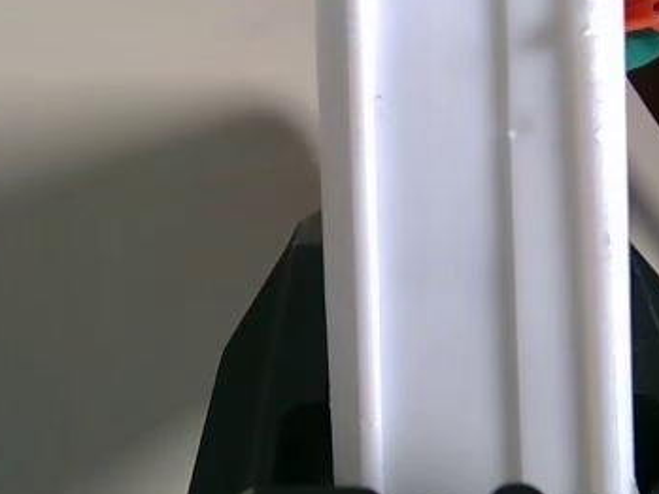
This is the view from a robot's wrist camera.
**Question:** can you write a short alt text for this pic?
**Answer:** close-up of a long, glossy white object with ridges running along it, against a pale surface with a soft shadow.

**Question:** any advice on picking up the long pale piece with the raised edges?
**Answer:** grip it evenly across its two long sides and lift slowly so it doesn't tip or slip.

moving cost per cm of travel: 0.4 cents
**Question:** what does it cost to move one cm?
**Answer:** it costs 0.4 cents per cm of travel.

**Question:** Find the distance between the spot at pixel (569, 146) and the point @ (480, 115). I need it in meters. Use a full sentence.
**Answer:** The real-world distance between the spot at pixel (569, 146) and the point @ (480, 115) is approximately 0.009m.

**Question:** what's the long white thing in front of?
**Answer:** a dark, angular object

